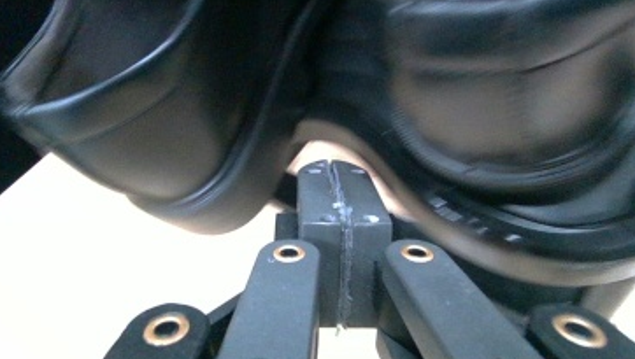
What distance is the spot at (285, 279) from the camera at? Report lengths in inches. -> About 2.6 in.
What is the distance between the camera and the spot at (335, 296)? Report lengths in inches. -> About 3.4 in.
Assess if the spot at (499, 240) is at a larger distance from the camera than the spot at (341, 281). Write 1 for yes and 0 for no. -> 1
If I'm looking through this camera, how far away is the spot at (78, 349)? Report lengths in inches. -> About 10.9 in.
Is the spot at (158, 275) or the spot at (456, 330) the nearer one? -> The spot at (456, 330).
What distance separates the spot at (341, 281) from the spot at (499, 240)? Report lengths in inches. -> About 2.8 in.
